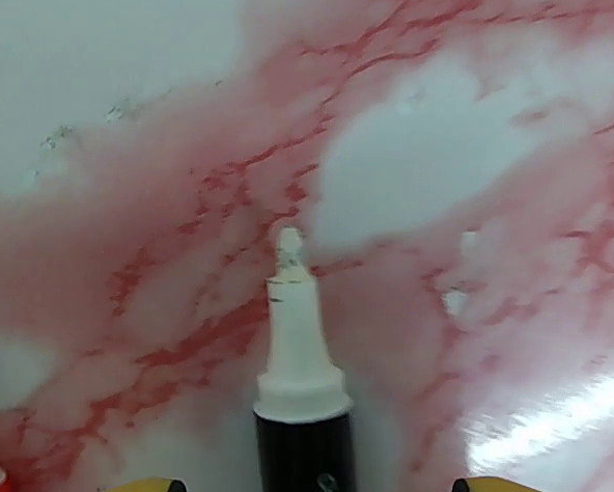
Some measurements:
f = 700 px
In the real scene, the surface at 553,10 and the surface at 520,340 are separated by 6 centimetres, point to point.
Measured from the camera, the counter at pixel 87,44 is 10 centimetres away.
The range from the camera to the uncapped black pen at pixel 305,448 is 10 centimetres.
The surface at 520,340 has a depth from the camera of 11 centimetres.
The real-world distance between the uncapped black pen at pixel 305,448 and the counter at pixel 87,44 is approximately 7 centimetres.
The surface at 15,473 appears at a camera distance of 11 centimetres.
